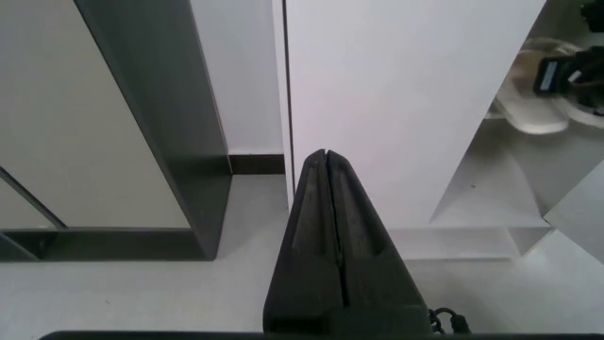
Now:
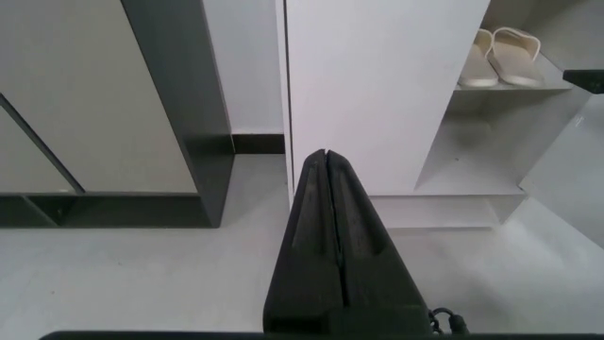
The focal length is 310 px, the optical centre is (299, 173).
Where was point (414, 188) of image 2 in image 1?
[430, 219]
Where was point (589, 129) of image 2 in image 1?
out of view
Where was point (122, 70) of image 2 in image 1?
[96, 105]
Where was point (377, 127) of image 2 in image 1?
[391, 163]
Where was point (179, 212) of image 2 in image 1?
[172, 244]
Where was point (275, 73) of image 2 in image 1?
[274, 91]
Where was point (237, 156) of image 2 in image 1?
[235, 177]
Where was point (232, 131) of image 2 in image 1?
[229, 152]
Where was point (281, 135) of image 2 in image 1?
[282, 155]
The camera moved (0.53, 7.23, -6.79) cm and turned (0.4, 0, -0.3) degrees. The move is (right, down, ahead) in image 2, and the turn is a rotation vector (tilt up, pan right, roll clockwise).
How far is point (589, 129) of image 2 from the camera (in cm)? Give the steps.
Match in image 1: out of view, so can't triangulate
Depth ≈ 55.2 cm
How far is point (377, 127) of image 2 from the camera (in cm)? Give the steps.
Match in image 1: (391, 163)
Lens distortion: small
With the camera's turn undone = (391, 163) rotated by (-0.4, 0, 0.3) degrees = (391, 166)
Disparity in y = 166 − 127 = 39 px
Pixels from centre = 166 − 173 = -7 px
Depth = (focal length × move down − pixels from centre × move ahead) / disparity = (310 × 7.23 − (-7) × (-6.79)) / 39 = (2241.3 − 47.53) / 39 = 2193.77 / 39 = 56.3 cm
